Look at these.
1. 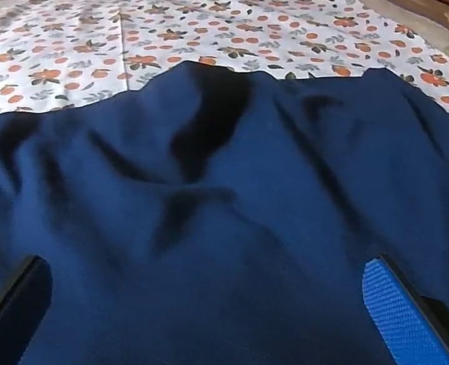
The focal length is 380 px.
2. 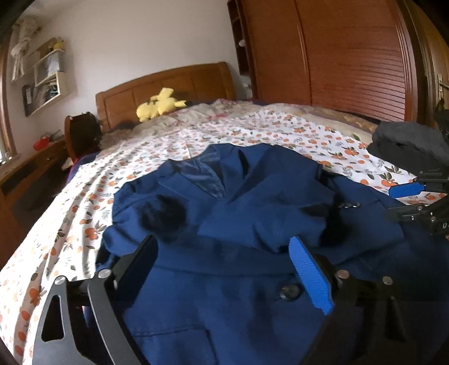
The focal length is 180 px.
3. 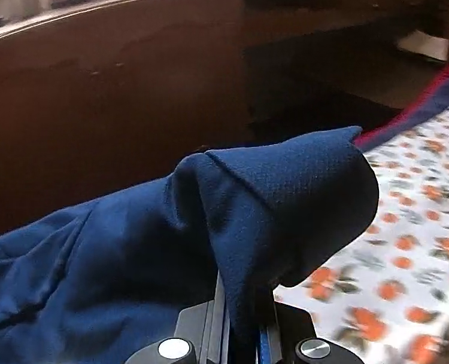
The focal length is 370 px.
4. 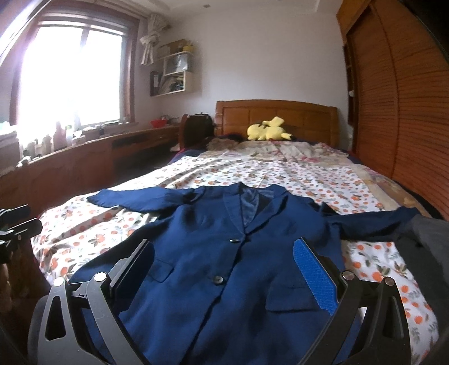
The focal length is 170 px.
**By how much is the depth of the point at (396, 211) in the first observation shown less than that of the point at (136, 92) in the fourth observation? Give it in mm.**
1454 mm.

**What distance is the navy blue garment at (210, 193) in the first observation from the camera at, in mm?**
264 mm.

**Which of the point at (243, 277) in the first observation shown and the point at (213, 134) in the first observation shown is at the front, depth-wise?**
The point at (243, 277) in the first observation shown.

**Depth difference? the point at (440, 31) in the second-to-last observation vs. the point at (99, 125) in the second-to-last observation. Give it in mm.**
456 mm.

